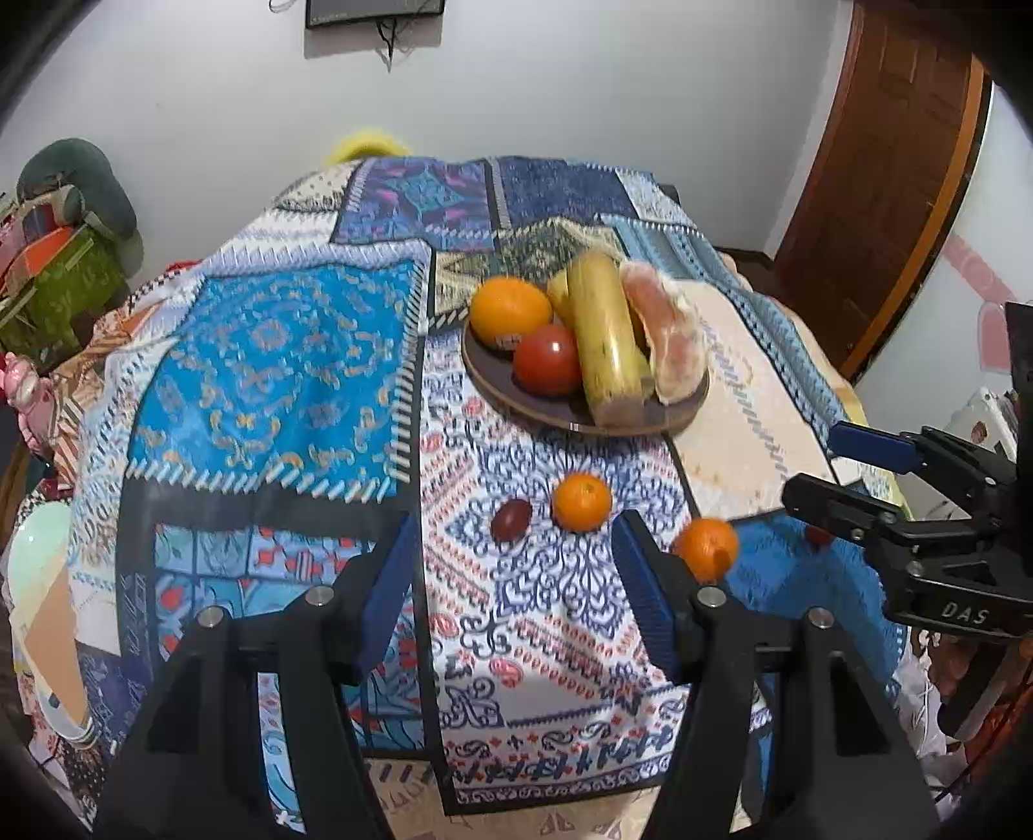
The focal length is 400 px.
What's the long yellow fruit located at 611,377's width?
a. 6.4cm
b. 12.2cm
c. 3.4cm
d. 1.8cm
c

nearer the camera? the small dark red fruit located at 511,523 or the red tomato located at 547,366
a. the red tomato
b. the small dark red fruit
b

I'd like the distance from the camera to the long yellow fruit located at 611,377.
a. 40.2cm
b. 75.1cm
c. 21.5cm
c

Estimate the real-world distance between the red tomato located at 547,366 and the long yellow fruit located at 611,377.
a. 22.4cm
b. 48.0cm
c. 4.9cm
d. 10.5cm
c

